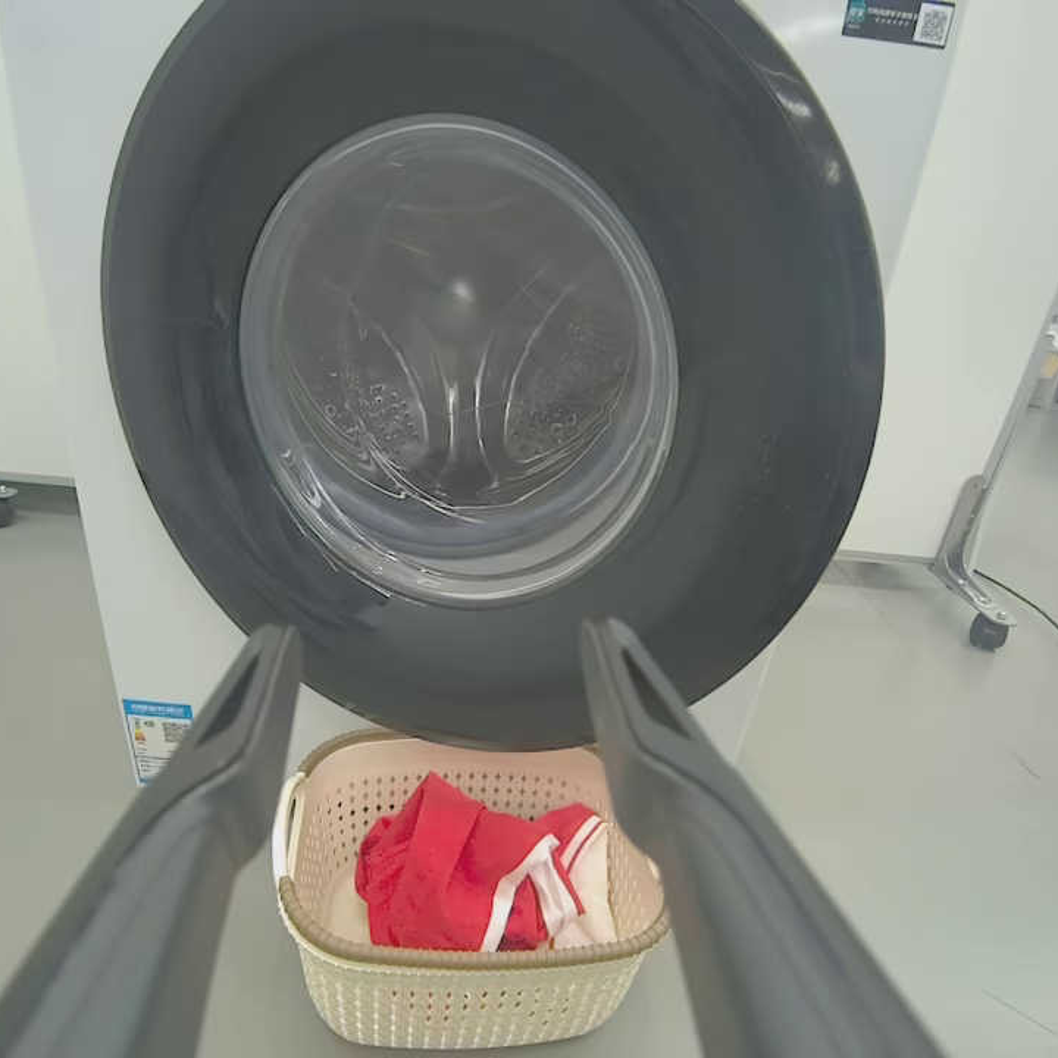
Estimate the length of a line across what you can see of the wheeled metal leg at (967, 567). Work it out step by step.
True size ~ 23.6 cm
Endpoints: (955, 506), (984, 648)
Apparent size = sqrt((984 - 955)**2 + (648 - 506)**2) = 145 px
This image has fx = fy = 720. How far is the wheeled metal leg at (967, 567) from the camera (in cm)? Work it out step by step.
Depth = focal length * true size / apparent size = 720 * 23.6 / 145 = 117.2 cm
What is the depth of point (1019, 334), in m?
1.055
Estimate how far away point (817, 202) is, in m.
0.317
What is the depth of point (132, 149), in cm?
43.4
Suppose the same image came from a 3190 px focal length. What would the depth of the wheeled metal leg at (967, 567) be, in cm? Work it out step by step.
Depth = focal length * true size / apparent size = 3190 * 23.6 / 145 = 519.2 cm
